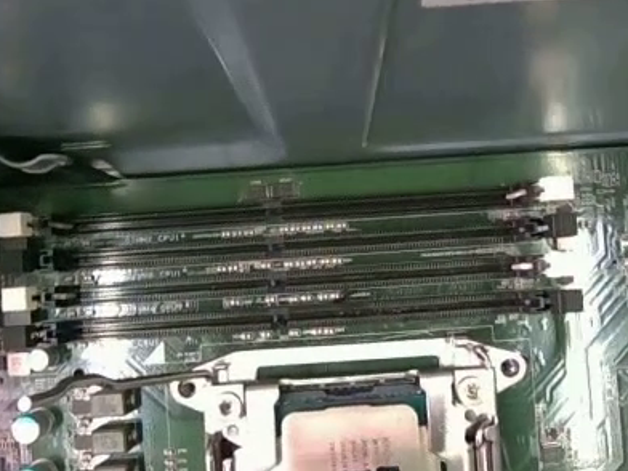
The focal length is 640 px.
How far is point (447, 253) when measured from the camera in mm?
183

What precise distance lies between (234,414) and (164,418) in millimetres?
22

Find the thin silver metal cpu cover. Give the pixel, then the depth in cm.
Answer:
(353,372), 18.2 cm

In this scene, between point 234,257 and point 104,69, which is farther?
point 234,257

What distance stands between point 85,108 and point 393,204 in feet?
0.298

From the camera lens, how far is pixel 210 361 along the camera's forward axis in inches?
7.29

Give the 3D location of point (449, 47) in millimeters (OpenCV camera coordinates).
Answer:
(22, -30, 103)

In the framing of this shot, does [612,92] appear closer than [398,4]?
No

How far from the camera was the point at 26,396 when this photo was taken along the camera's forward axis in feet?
0.607

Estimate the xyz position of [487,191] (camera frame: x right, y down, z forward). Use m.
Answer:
(0.050, -0.013, 0.183)

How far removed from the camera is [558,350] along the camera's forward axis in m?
0.183

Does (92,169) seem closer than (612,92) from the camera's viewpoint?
No

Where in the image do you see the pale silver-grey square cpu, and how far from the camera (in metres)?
[313, 444], 0.175 metres

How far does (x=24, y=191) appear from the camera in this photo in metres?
0.191

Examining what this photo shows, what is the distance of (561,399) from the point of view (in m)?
0.182

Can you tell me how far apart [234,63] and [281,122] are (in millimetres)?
43

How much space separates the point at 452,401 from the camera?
177 mm

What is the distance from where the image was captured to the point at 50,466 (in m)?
0.185
